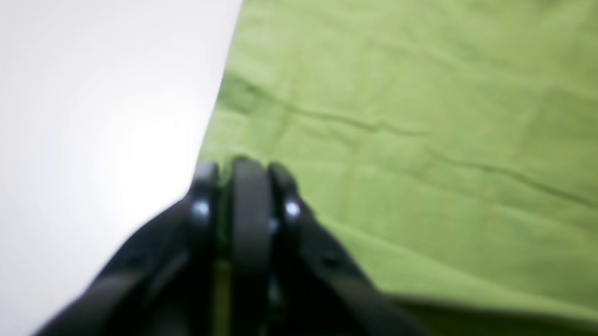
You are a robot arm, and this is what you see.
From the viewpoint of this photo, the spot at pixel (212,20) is 249 millimetres away.
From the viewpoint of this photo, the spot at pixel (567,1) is 333 millimetres away.
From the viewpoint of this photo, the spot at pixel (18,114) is 193 millimetres away.
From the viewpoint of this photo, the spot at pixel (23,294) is 158 millimetres away.
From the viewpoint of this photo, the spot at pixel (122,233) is 180 millimetres away.
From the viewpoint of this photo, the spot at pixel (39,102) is 199 millimetres away.
